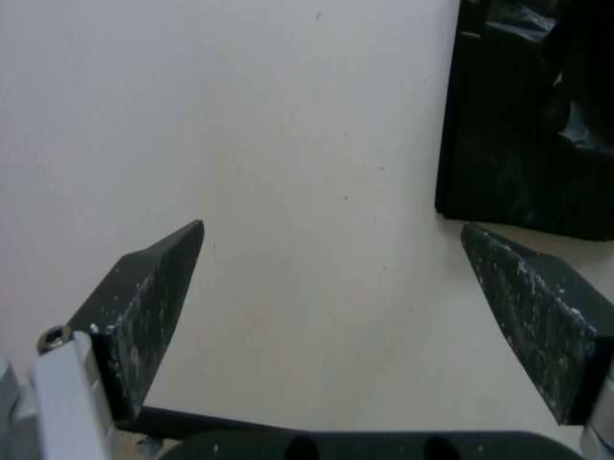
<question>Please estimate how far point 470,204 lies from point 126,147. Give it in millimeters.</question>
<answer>698 millimeters</answer>
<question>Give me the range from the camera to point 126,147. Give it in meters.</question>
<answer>0.678 meters</answer>
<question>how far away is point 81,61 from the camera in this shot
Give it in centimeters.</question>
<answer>65.9 centimeters</answer>
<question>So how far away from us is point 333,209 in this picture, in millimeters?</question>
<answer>618 millimeters</answer>
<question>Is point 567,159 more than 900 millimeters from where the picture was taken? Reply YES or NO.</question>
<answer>NO</answer>
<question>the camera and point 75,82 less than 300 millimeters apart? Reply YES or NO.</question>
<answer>NO</answer>
